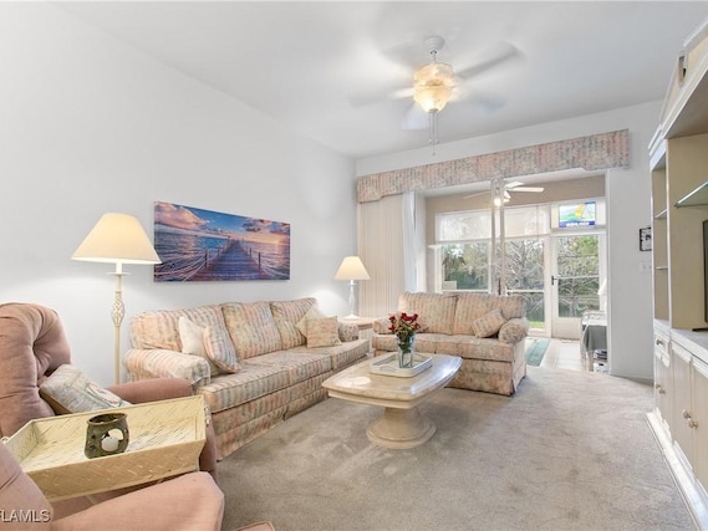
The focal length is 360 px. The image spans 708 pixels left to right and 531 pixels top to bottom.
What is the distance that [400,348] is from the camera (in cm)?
265

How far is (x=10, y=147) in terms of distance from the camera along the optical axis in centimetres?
222

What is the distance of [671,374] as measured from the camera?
2.13 m

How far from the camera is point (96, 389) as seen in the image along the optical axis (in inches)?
64.0

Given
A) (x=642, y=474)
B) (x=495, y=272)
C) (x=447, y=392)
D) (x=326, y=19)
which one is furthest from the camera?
(x=495, y=272)

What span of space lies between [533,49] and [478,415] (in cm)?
289

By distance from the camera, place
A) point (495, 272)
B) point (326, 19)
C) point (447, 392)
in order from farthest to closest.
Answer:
point (495, 272)
point (447, 392)
point (326, 19)

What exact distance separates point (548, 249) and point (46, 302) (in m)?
6.93

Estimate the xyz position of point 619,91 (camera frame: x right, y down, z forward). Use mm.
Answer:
(2576, -1691, 3457)

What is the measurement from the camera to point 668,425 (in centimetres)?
220

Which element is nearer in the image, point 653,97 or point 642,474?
point 642,474

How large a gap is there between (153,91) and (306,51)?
1291 millimetres

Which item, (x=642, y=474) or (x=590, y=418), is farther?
(x=590, y=418)

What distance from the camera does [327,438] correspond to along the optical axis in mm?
2505

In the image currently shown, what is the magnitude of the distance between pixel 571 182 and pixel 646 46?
3745 millimetres

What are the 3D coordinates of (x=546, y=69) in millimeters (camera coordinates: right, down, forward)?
(1643, -1672, 3043)

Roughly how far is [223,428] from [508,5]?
3269mm

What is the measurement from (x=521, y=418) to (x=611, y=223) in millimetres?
2521

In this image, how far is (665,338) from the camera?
2.27m

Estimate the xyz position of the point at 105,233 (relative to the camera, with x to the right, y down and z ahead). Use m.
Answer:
(-1.50, -0.20, 2.22)

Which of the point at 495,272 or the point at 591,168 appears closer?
the point at 591,168

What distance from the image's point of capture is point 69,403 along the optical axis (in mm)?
1475

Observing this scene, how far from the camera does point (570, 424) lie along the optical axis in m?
2.64
